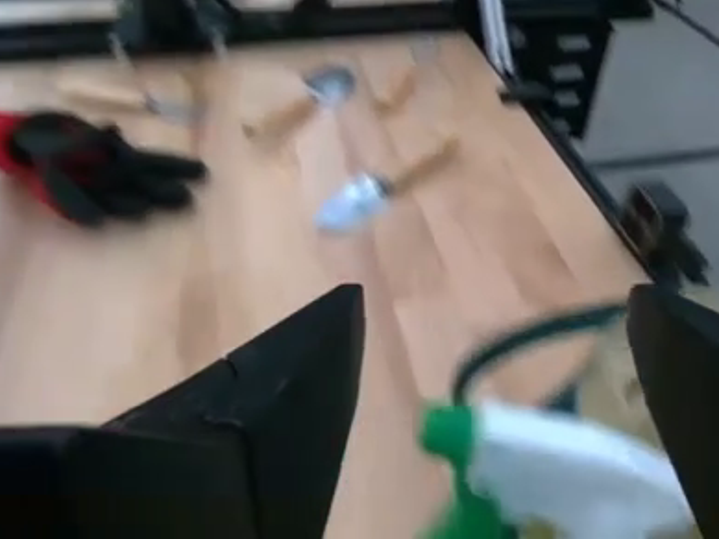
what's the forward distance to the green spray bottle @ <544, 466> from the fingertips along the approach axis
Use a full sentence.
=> In the gripper's forward direction, the gap from the tips to the green spray bottle @ <544, 466> measures 1.0 inches.
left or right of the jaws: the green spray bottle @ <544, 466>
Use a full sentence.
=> To center on the green spray bottle @ <544, 466>, the arm must translate right.
